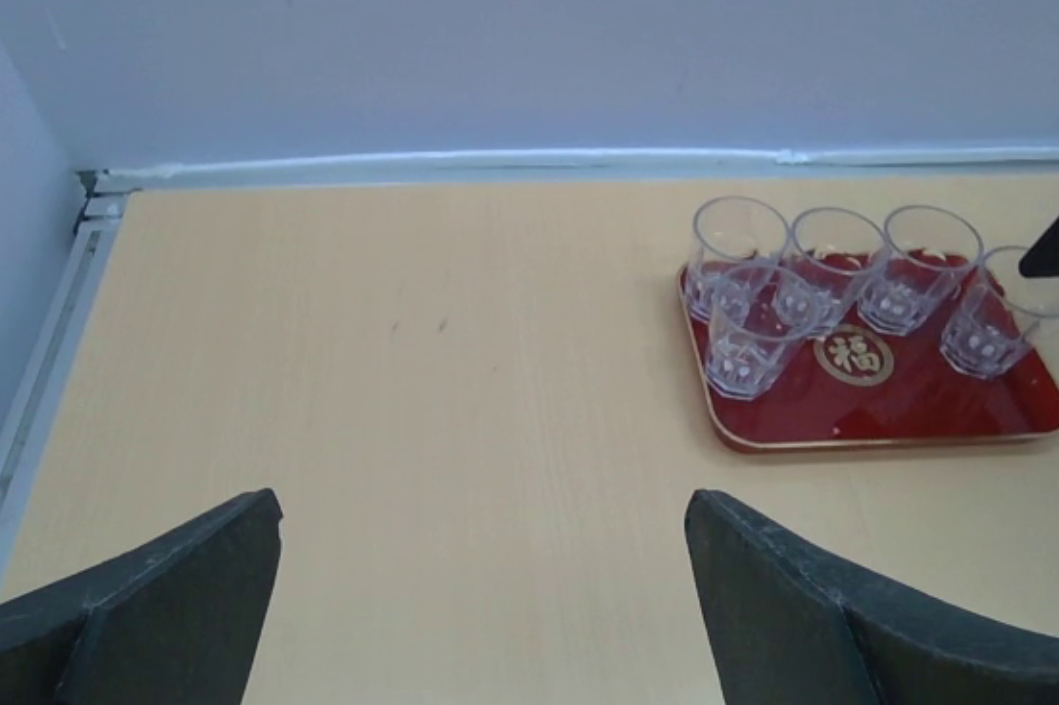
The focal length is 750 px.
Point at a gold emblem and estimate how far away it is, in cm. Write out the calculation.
Location: (850, 354)
Endpoints: (823, 340), (890, 373)
Size in pixels = √((890 − 823)² + (373 − 340)²) = 75 px
Real size ≈ 5.0 cm
Distance from the camera = focal length × real size / size in pixels = 750 × 5.0 / 75 = 50.0 cm
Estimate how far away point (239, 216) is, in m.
0.593
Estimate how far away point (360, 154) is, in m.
0.642
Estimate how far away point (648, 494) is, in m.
0.458
